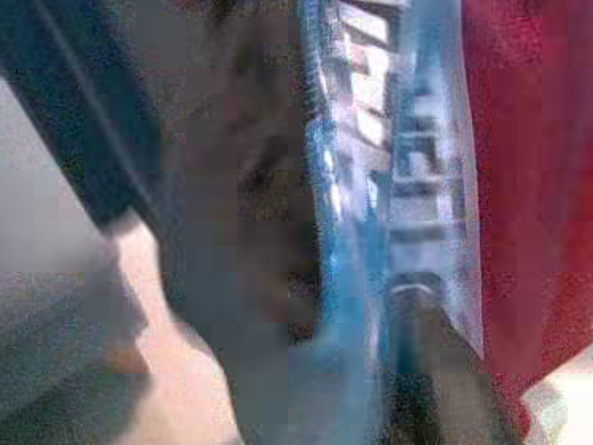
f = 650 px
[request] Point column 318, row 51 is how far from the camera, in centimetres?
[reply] Roughly 11.9 centimetres.
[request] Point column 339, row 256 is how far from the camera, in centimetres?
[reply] Roughly 9.7 centimetres.
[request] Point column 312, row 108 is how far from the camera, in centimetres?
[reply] Roughly 11.5 centimetres.
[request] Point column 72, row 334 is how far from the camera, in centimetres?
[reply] Roughly 88.2 centimetres.
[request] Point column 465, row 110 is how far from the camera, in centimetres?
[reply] Roughly 12.2 centimetres.
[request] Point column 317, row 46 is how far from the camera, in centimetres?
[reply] Roughly 11.9 centimetres.
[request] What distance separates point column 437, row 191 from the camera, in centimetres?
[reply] Roughly 11.7 centimetres.
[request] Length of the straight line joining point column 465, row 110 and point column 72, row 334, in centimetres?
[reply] Roughly 85.0 centimetres.
